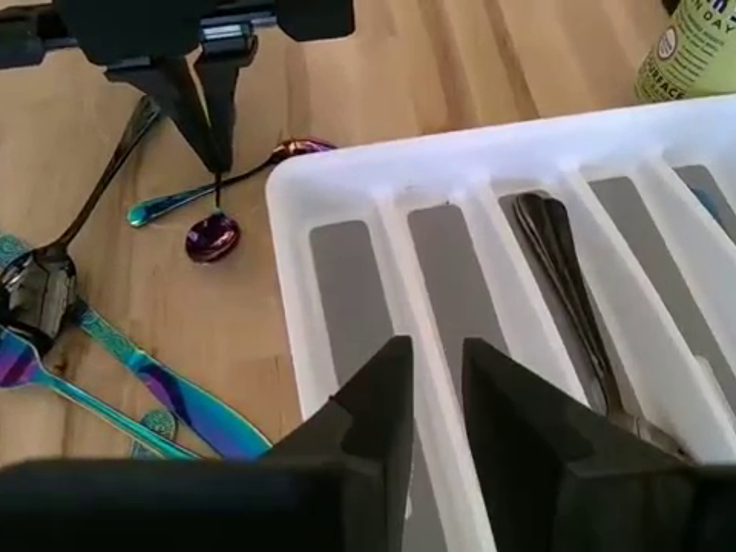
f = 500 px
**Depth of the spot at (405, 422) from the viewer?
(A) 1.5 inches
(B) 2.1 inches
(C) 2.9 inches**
C

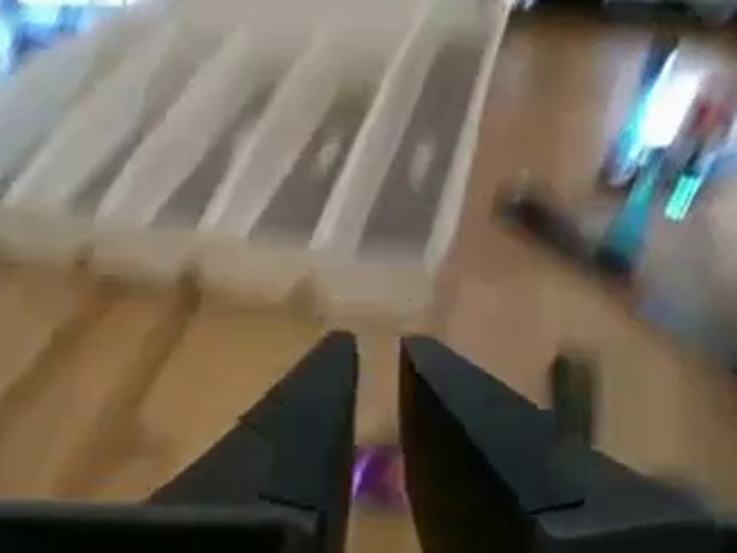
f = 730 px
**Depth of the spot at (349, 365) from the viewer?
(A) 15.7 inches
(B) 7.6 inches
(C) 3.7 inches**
C

